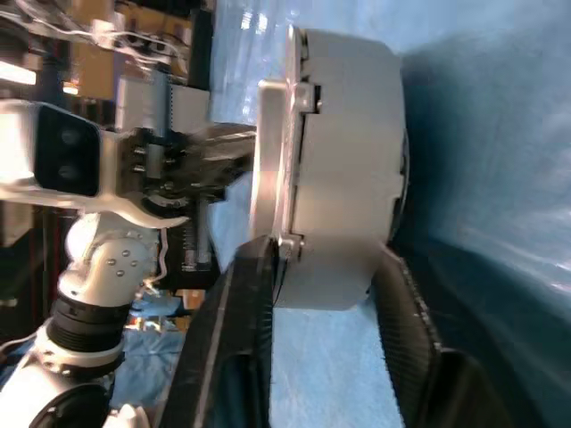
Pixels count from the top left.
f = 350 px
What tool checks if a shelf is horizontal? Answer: a spirit level
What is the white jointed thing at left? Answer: It is a robot arm.
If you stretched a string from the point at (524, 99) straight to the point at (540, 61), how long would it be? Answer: about 8 millimetres
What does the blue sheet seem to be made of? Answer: plastic
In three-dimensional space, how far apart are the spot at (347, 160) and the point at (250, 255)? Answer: about 32 millimetres
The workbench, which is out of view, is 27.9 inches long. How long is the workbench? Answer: 27.9 inches
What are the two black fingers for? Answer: gripping objects
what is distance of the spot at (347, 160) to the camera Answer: about 84 millimetres
